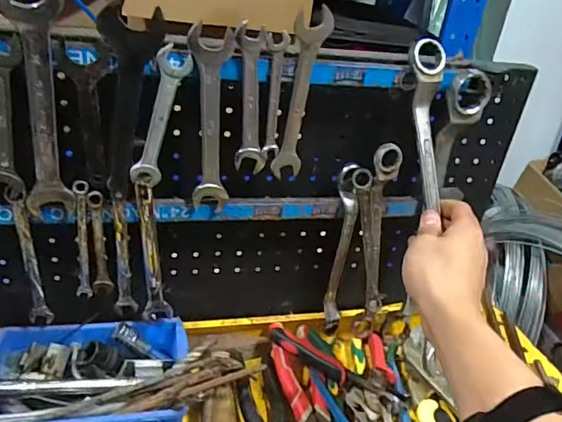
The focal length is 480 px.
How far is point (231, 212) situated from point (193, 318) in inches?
6.93

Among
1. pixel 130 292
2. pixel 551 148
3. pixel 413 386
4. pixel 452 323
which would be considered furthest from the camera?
pixel 551 148

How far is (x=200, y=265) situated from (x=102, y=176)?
0.173m

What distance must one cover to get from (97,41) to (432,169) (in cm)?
32.8

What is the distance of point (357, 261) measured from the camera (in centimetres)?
60.9

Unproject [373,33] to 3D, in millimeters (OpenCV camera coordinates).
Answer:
(212, -408, 1098)

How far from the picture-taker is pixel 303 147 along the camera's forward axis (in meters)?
0.518

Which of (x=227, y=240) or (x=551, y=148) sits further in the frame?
(x=551, y=148)

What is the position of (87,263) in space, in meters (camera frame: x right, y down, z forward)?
(-0.201, 0.054, 0.496)

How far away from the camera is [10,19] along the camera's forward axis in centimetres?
36.0

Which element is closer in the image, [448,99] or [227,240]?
[448,99]

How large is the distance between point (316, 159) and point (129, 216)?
20.6 centimetres

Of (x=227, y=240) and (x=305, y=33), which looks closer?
(x=305, y=33)

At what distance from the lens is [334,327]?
633 mm

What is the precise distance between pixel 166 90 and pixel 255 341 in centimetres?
34.4

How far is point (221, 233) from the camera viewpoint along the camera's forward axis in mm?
545

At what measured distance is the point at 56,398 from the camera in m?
0.488

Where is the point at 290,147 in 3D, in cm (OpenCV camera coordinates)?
(0.9, -6.3, 47.2)

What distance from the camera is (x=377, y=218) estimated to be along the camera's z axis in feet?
1.777

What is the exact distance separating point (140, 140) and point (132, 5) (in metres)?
0.656

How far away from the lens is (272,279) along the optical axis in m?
0.604

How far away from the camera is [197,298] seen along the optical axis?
58.9cm

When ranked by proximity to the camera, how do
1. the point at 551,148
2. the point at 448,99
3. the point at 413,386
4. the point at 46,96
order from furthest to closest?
the point at 551,148
the point at 413,386
the point at 448,99
the point at 46,96
